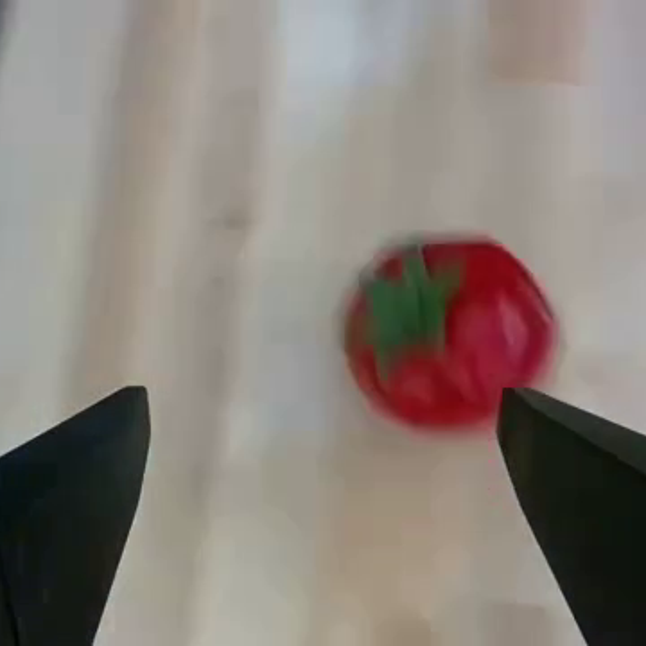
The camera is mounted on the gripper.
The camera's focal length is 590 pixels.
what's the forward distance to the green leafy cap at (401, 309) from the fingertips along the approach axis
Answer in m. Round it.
0.09 metres

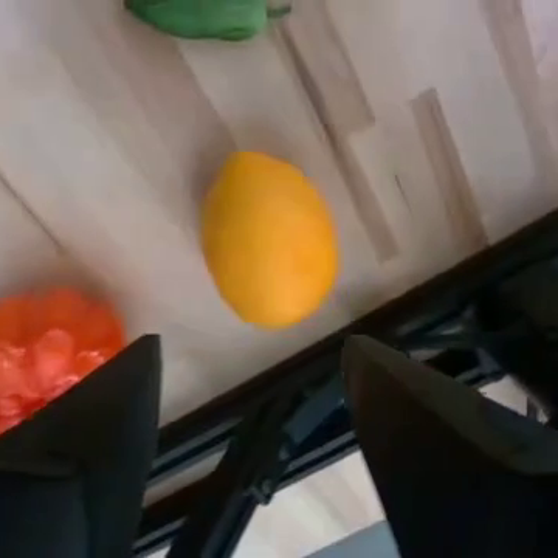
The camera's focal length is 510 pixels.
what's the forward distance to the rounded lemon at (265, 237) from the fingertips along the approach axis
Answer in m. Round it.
0.09 metres

